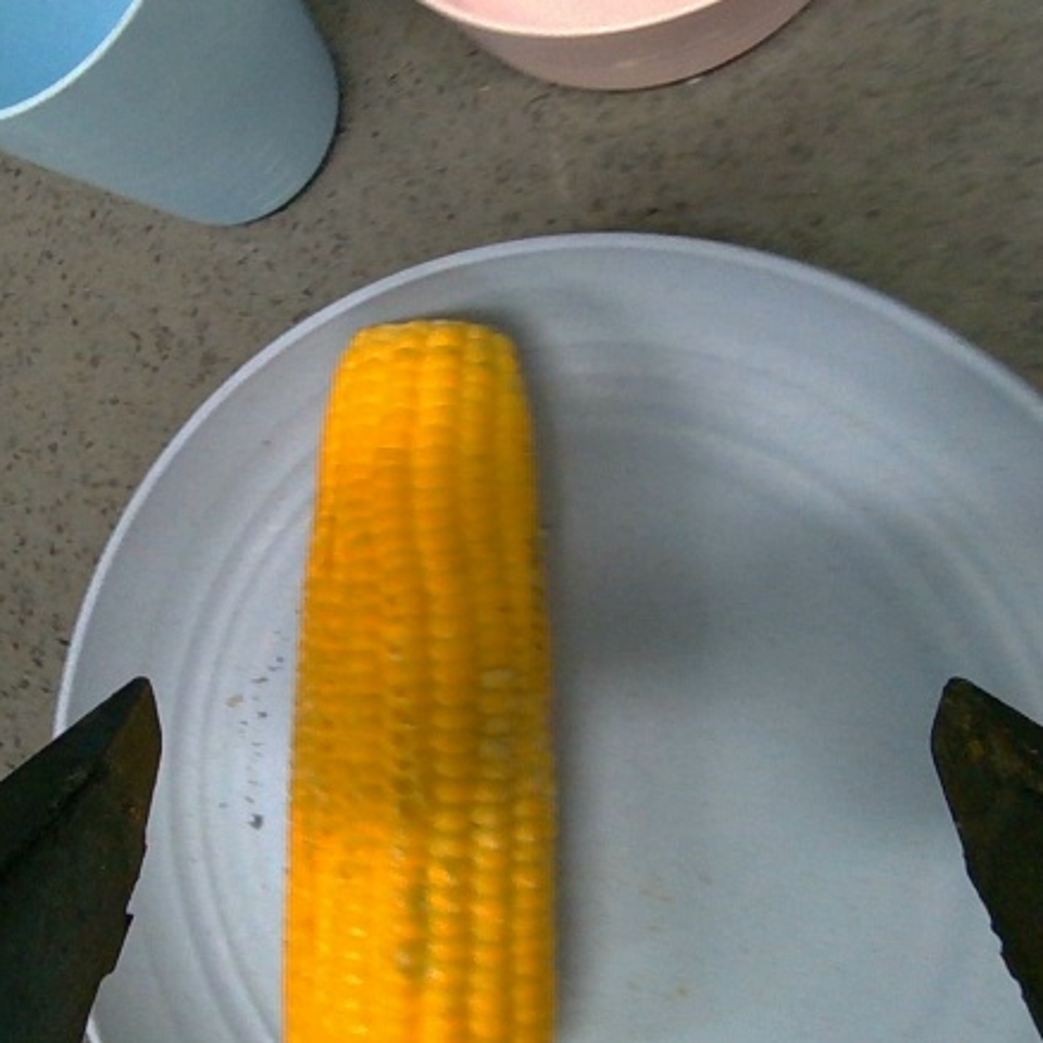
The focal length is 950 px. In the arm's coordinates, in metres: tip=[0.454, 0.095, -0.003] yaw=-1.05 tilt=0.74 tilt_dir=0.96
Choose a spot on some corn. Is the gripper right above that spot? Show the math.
Corn: pixel (417, 944)
Where the gripper would land: (659, 664)
Error right in the picture ≈ -0.034 m
Error up in the picture ≈ -0.045 m
Picture right, in the arm's axes = (cos(yaw), sin(yaw)) = (cos(-1.05), sin(-1.05)) = (0.498, -0.867)
Picture up, in the arm's axes = (-sin(yaw), cos(yaw)) = (0.867, 0.498)
Move = error right * picture right + error up * picture up = -0.034 * (0.498, -0.867) + (-0.045) * (0.867, 0.498) = (-0.056, 0.007) m
Goal = tip + move = (0.454, 0.095) + (-0.056, 0.007) = (0.398, 0.102) m
Distance to move = sqrt((-0.056)^2 + 0.007^2) = 0.056 m
Lined up (within 0.02 m)? 0.056 >= 0.02, so no
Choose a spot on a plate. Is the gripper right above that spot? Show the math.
Plate: pixel (815, 513)
Where the gripper would land: (659, 664)
Error right in the picture ≈ 0.029 m
Error up in the picture ≈ 0.029 m
Picture right, in the arm's axes = (cos(yaw), sin(yaw)) = (cos(-1.05), sin(-1.05)) = (0.498, -0.867)
Picture up, in the arm's axes = (-sin(yaw), cos(yaw)) = (0.867, 0.498)
Move = error right * picture right + error up * picture up = 0.029 * (0.498, -0.867) + 0.029 * (0.867, 0.498) = (0.040, -0.011) m
Goal = tip + move = (0.454, 0.095) + (0.040, -0.011) = (0.494, 0.084) m
Distance to move = sqrt(0.040^2 + (-0.011)^2) = 0.041 m
Lined up (within 0.02 m)? 0.041 >= 0.02, so no
